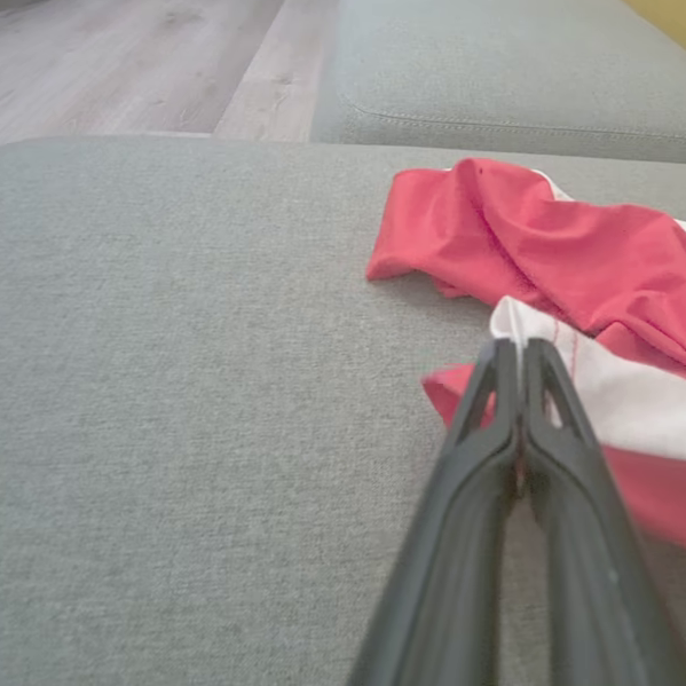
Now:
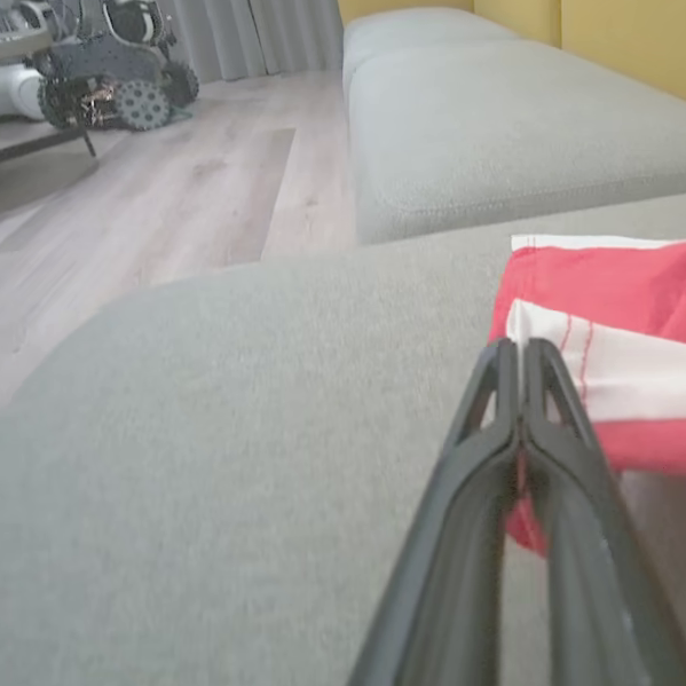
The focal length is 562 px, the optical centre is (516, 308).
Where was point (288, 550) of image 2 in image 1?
[70, 505]
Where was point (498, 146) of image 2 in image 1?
[485, 62]
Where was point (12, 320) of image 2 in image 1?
out of view
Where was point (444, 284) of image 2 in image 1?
[369, 208]
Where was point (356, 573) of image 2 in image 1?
[144, 552]
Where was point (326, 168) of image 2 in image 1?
[310, 47]
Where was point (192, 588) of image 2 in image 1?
out of view
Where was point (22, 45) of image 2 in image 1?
out of view
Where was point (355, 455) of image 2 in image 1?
[192, 398]
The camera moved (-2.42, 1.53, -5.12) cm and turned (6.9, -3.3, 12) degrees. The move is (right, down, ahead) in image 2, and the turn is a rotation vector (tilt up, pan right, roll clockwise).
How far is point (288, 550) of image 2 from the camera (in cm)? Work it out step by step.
Match in image 1: (70, 505)
Lens distortion: too large to triangulate
Estimated depth ≈ 22.8 cm
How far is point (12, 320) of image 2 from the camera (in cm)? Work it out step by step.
Match in image 1: out of view, so can't triangulate
Estimated depth ≈ 109.0 cm
